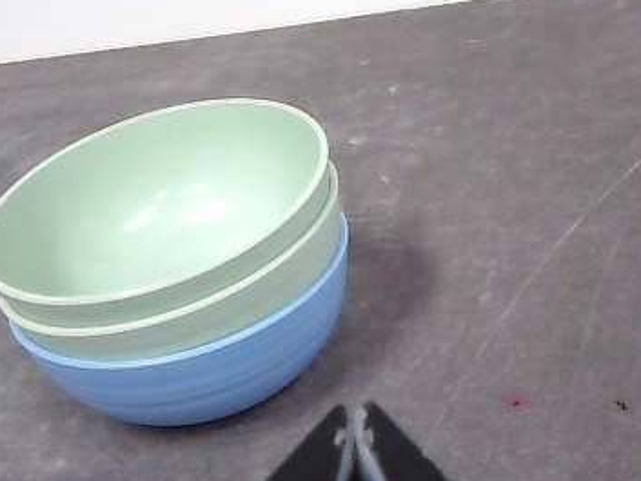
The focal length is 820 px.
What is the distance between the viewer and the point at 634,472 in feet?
0.86

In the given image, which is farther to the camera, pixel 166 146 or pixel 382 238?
pixel 382 238

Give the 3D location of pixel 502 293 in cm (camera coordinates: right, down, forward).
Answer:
(8.1, 2.3, 35.9)

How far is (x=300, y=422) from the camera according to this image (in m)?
0.32

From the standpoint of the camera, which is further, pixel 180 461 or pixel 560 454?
pixel 180 461

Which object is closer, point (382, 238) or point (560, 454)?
point (560, 454)

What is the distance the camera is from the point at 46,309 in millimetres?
271

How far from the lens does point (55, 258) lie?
0.35m

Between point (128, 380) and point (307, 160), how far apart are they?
11.4 cm

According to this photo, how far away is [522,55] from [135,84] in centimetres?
32.7

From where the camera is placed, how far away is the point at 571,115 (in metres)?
0.50

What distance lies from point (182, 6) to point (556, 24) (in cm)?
35.0

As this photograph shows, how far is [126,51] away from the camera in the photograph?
803 mm

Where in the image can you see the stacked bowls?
(169, 262)

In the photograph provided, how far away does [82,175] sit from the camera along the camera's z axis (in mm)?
365

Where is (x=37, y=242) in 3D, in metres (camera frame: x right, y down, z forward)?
(-0.116, 0.001, 0.342)

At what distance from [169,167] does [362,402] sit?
0.15m

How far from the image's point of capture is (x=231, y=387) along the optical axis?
0.965 ft
